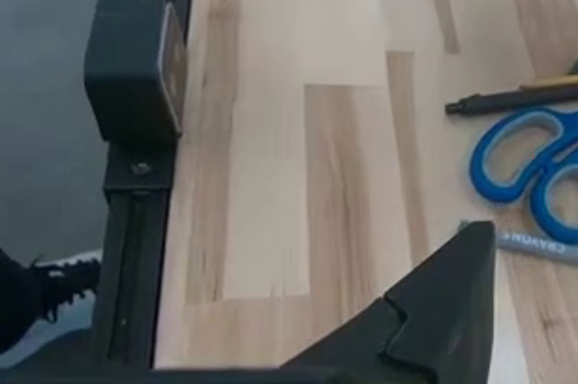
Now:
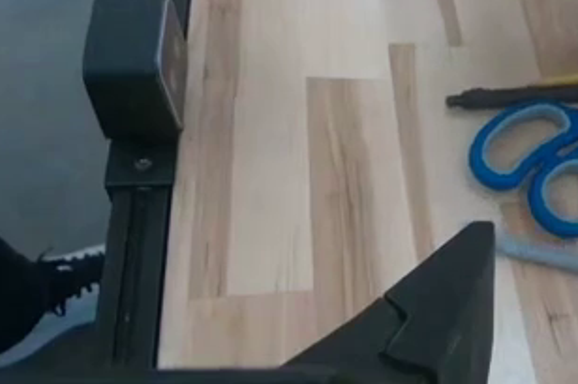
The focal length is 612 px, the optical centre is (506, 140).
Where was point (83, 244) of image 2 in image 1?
[76, 250]
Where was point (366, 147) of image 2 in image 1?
[364, 153]
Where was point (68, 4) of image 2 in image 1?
[65, 10]
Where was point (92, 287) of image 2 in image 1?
[86, 293]
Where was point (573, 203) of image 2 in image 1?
[573, 208]
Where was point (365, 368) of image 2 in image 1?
on the gripper
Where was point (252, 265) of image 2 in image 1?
[249, 269]
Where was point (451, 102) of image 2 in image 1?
[449, 109]
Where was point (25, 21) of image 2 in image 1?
[21, 26]
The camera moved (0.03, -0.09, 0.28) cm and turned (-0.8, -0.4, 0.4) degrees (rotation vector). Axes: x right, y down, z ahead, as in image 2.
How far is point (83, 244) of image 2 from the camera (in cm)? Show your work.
In image 1: (76, 250)
Lens distortion: too large to triangulate
Estimated depth ≈ 100.5 cm
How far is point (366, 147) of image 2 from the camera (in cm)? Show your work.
In image 1: (364, 153)
Lens distortion: small
With the camera's turn undone = (364, 153) rotated by (0.8, 0.4, -0.4) degrees = (369, 145)
Shift in x = 369 - 366 = 3 px, too small to triangulate
Estimated depth ≈ 29.3 cm
